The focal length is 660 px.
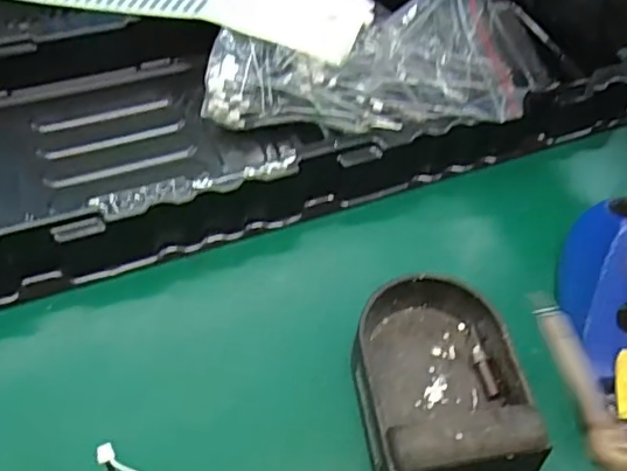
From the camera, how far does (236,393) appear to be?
34.1 cm

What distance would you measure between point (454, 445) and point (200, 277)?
0.17m

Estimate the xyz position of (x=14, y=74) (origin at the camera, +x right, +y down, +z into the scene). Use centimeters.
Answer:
(-19.4, -10.5, 44.6)

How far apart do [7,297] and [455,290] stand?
0.24 metres

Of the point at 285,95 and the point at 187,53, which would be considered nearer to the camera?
the point at 285,95

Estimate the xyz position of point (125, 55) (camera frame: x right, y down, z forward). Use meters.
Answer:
(-0.131, -0.126, 0.473)

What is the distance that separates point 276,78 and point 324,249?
0.12 meters

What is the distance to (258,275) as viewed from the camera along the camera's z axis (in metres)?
0.39

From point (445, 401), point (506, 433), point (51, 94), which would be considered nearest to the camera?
point (506, 433)

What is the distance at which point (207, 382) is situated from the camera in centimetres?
34.3

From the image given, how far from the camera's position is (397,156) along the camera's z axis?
401 mm

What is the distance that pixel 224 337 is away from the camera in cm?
36.0

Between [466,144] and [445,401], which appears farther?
[466,144]

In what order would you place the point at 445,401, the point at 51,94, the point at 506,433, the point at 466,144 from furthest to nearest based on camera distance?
the point at 51,94
the point at 466,144
the point at 445,401
the point at 506,433

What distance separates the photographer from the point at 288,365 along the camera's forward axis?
0.35m

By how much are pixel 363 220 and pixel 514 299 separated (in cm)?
10.3

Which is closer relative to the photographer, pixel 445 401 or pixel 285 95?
pixel 445 401

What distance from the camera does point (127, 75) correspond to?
48.2 centimetres

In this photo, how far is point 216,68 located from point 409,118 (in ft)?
0.42

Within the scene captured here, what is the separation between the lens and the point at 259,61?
1.417ft

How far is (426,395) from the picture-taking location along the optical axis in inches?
12.88

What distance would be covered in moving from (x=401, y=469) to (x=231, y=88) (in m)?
0.26

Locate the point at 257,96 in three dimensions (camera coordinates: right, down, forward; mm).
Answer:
(-36, -90, 429)
